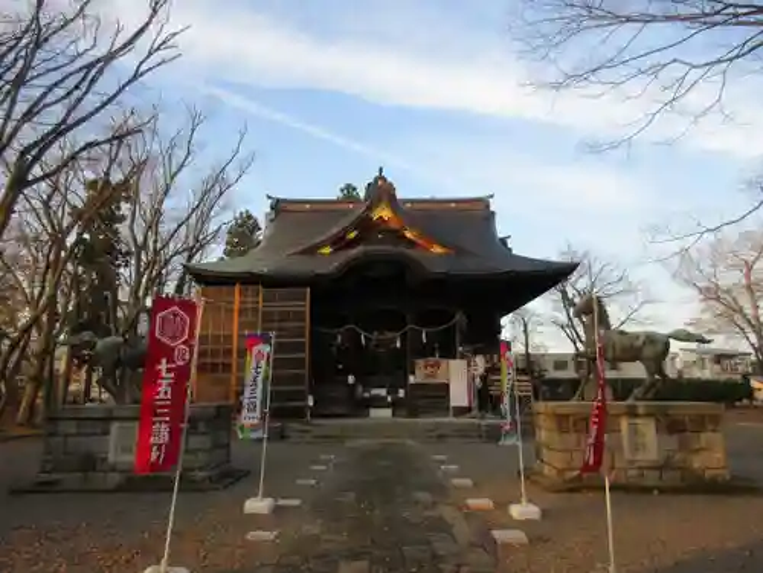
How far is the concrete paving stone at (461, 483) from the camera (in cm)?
1001.6
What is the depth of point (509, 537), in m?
6.508
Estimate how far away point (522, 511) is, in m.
7.453
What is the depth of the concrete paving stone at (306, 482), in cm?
1019.5
